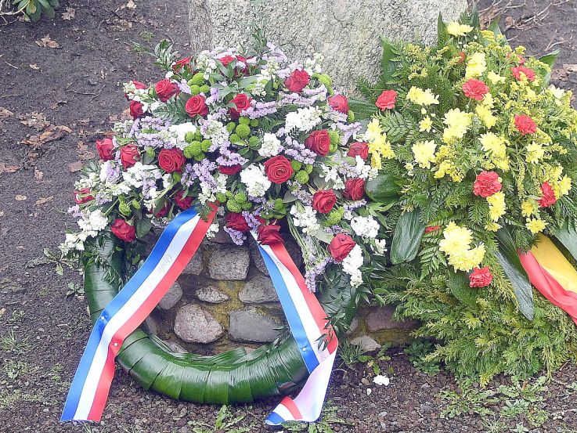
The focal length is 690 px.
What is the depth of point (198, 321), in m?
3.227
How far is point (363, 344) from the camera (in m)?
3.334
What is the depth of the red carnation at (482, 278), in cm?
294.5
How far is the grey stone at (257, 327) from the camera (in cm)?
321.9
